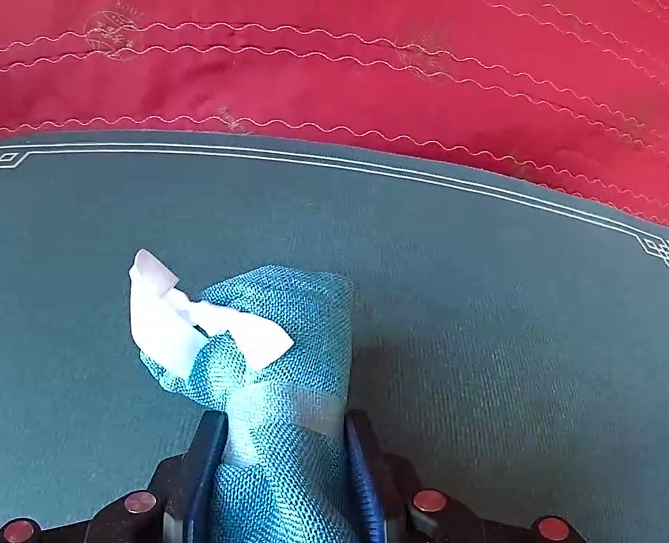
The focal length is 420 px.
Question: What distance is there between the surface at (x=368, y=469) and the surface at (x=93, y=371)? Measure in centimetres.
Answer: The distance is about 12.6 centimetres.

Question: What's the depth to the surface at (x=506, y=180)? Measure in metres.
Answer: Looks like 0.340 metres.

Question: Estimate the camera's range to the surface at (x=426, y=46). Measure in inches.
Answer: Maybe 15.0 inches.

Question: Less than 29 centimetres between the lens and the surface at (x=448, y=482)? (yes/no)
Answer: yes

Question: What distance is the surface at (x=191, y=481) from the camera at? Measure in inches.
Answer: That's 2.9 inches.

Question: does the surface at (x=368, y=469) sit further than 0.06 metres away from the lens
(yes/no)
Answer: yes

